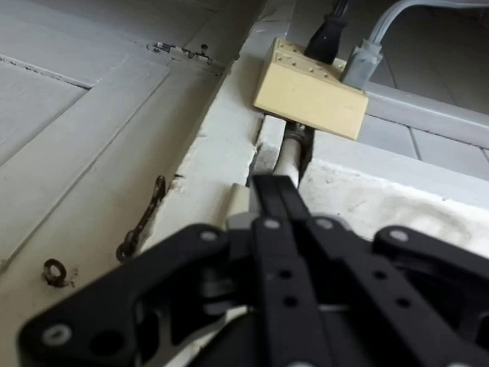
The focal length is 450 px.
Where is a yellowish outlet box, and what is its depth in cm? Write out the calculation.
Position in the image: (302, 92)
Edges: (262, 71), (366, 106)
Span in the image = sqrt((366 - 262)**2 + (106 - 71)**2) = 110 px
True span ~ 8.8 cm
Distance = focal length * true span / span in the image = 450 * 8.8 / 110 = 36.0 cm
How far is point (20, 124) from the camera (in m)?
0.39
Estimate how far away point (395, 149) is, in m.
0.48
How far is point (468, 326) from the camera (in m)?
0.10
